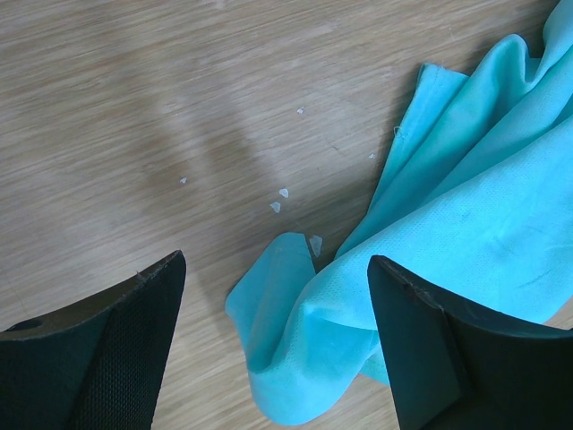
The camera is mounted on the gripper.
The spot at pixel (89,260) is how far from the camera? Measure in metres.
I'd estimate 0.200 metres.
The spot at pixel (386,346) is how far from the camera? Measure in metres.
I'd estimate 0.126 metres.
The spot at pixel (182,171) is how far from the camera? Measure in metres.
I'd estimate 0.202 metres.
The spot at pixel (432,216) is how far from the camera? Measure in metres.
I'd estimate 0.190 metres.
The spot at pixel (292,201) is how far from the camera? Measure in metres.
I'd estimate 0.228 metres.
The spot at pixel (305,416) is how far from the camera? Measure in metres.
I'd estimate 0.177 metres.
